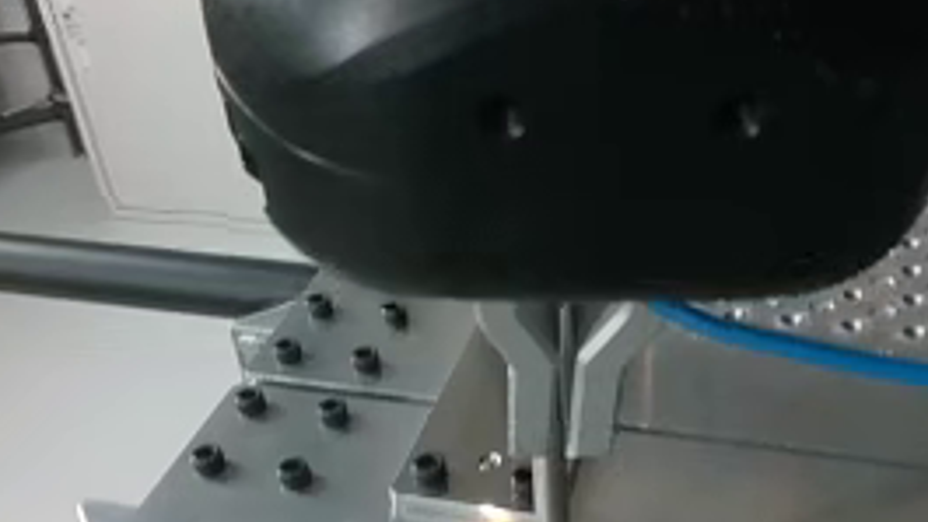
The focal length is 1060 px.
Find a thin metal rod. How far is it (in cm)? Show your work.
Pixel: (134, 275)
Endpoints: (14, 291), (20, 235)
Span in pixels = √((20 - 14)² + (291 - 235)²) = 56 px
Actual span ≈ 2.7 cm
Depth = focal length · actual span / span in pixels = 1060 · 2.7 / 56 = 51.1 cm
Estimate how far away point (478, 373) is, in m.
0.356
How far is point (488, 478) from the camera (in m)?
0.312
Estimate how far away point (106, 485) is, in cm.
141.1
